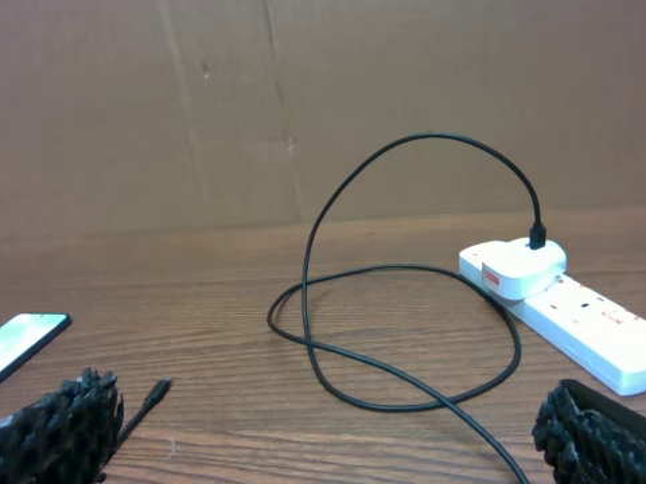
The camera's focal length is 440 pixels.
Operator: Could you work out the distance between the spot at pixel (11, 367) and the spot at pixel (536, 256)? Use centimetres. Answer in JSON.
Robot: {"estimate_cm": 50.1}
Operator: Guess how far the spot at pixel (249, 346) is from the lens. Use centimetres. Answer in JSON.
Robot: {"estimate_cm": 41.4}
Operator: From this vantage point, how far off is the spot at pixel (11, 367)? Use centimetres. Answer in JSON.
Robot: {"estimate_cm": 43.0}
Operator: Who's closer to the camera, the spot at pixel (194, 248) or the spot at pixel (588, 93)? Answer in JSON.
Robot: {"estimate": "spot at pixel (588, 93)"}
Operator: In terms of depth, which comes first from the camera: the spot at pixel (564, 447) or the spot at pixel (536, 256)? Answer in JSON.
Robot: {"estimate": "spot at pixel (564, 447)"}
Operator: The spot at pixel (588, 93) is how far from the spot at pixel (564, 447)? Use centimetres. Answer in JSON.
Robot: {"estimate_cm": 56.7}
Operator: Give the depth of the spot at pixel (429, 265) relative to the camera. Use centimetres. Answer in JSON.
Robot: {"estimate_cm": 49.4}
